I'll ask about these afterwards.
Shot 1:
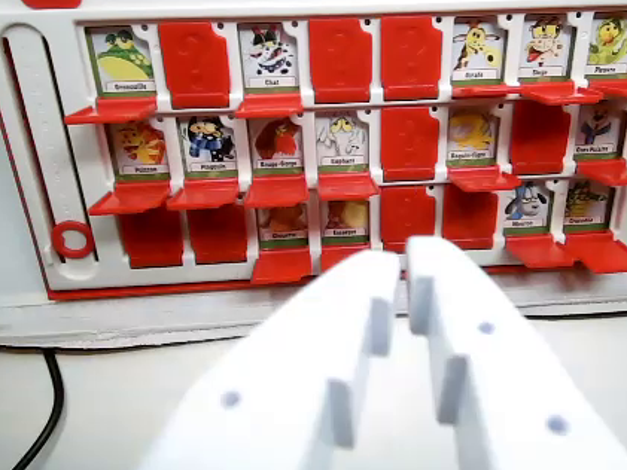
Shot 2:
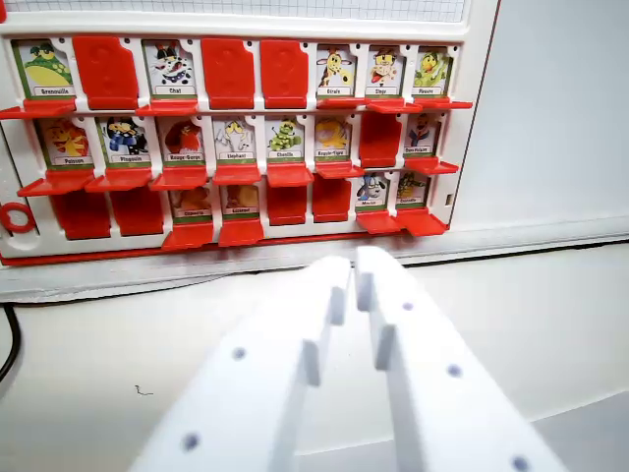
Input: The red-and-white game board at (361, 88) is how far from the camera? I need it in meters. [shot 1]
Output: Around 0.232 m
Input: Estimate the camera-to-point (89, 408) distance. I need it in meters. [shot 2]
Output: Around 0.216 m
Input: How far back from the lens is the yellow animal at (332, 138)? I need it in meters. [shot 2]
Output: Around 0.232 m
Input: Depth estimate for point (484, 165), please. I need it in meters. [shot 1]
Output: Around 0.256 m
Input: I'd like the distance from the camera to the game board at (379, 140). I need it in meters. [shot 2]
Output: Around 0.231 m
